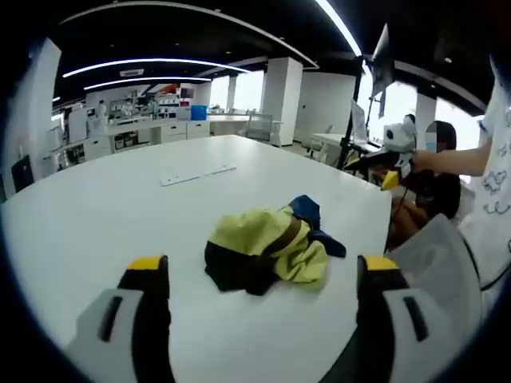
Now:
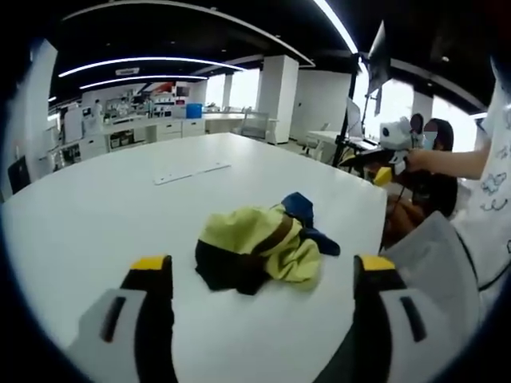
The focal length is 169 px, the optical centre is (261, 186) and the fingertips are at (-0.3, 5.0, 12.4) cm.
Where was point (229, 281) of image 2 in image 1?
[238, 282]
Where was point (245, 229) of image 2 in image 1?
[254, 231]
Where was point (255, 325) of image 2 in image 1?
[264, 325]
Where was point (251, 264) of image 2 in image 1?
[260, 265]
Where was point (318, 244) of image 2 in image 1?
[325, 246]
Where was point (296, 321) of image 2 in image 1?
[304, 321]
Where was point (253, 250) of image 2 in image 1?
[263, 252]
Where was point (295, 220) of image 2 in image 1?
[304, 222]
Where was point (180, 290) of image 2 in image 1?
[188, 290]
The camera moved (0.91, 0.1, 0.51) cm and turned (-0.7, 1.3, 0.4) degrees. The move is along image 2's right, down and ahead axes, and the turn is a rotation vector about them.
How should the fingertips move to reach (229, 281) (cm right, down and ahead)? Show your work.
Same point in image 1: (238, 282)
Lens distortion: too large to triangulate
Depth ~ 22.4 cm
Right of the camera ~ -4.9 cm
Down from the camera ~ 14.5 cm
Offset = (right, down, depth) - fingertips = (-4.9, 14.5, 22.4) - (-0.3, 5.0, 12.4) = (-4.6, 9.5, 10.0) cm
Between the fingers? no
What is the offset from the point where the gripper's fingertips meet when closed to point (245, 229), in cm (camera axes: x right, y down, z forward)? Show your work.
Same point in image 1: (254, 231)
Lens distortion: small
Corrected for the turn = (254, 231) rotated by (0.7, -1.3, -0.4) degrees = (250, 229)
Parallax in x = 250 - 245 = 5 px, too small to triangulate
Depth ~ 26.0 cm
Right of the camera ~ -2.6 cm
Down from the camera ~ 6.8 cm
Offset = (right, down, depth) - fingertips = (-2.6, 6.8, 26.0) - (-0.3, 5.0, 12.4) = (-2.3, 1.8, 13.6) cm
Between the fingers? no
